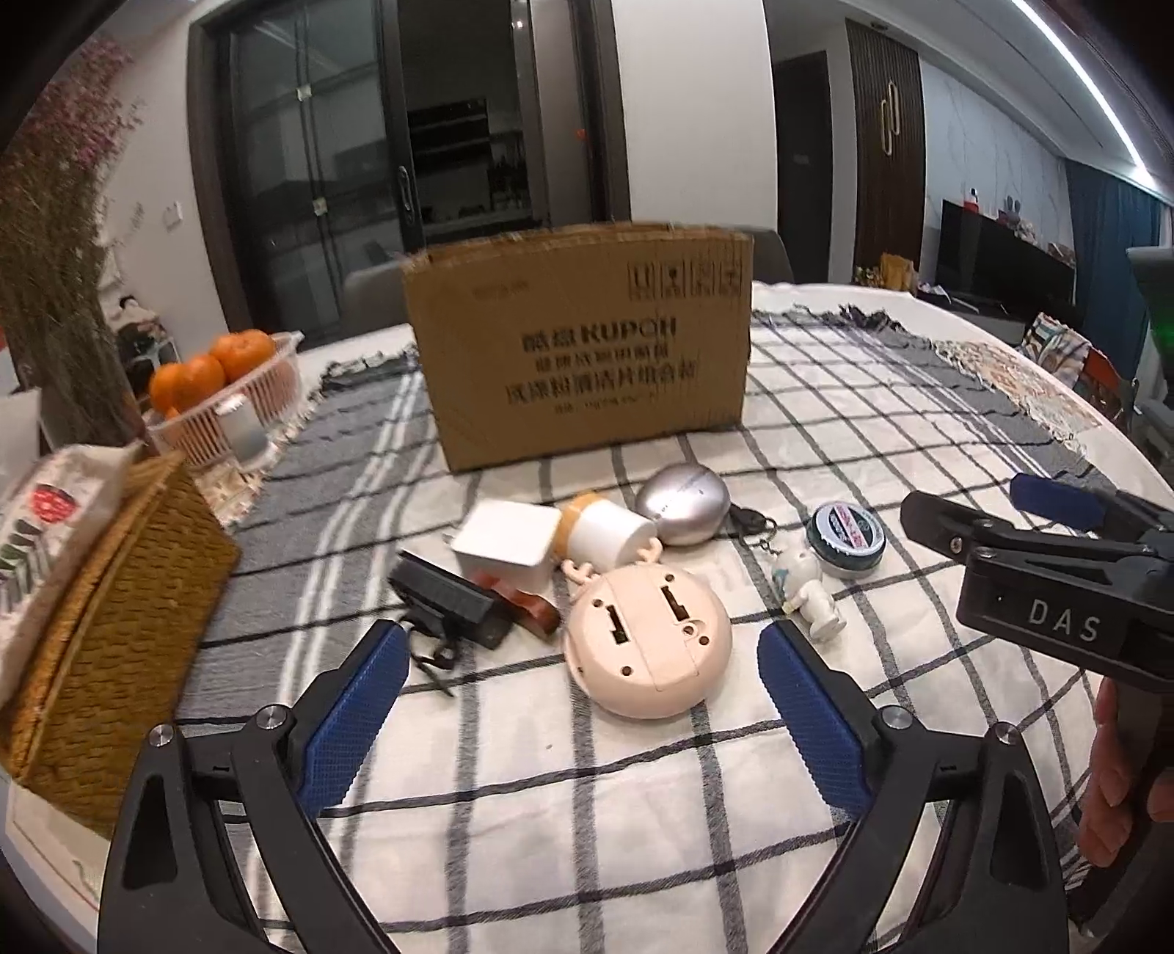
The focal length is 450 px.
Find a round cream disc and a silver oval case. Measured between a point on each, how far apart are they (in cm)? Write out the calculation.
Round cream disc: pixel (650, 650), depth ≈ 16.8 cm
Silver oval case: pixel (683, 503), depth ≈ 24.4 cm
Gap in the image plane ≈ 6.4 cm
Depth gap = 24.4 - 16.8 = 7.6 cm
Distance = √(gap in the image plane² + depth gap²) = √(6.4² + 7.6²) = 9.9 cm
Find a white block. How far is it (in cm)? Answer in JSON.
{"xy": [507, 544], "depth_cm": 23.6}
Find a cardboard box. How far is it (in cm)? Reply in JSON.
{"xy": [580, 346], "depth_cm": 27.7}
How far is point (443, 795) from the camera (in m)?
0.152
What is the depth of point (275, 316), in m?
1.394
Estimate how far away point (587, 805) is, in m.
0.148
